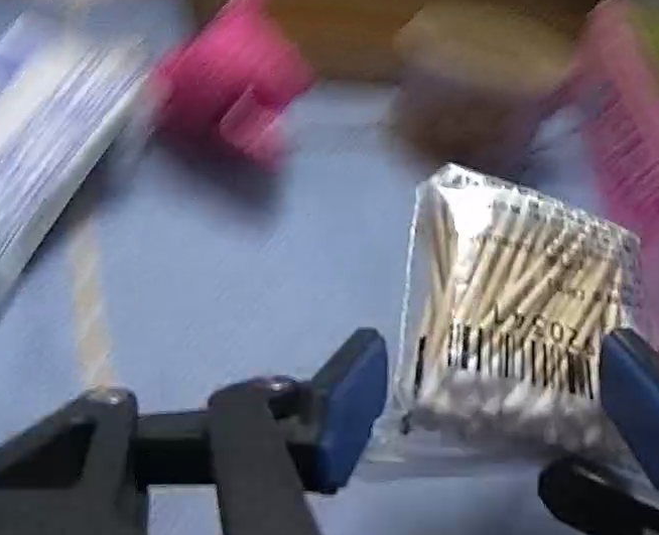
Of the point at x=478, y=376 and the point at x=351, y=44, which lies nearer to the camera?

point at x=478, y=376

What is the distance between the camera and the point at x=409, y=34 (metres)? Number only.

0.352

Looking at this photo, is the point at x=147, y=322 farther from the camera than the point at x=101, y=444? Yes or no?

yes

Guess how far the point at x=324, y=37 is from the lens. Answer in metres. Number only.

0.443

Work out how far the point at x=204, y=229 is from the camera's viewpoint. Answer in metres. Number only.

0.288

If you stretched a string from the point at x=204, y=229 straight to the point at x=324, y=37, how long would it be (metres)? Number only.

0.203

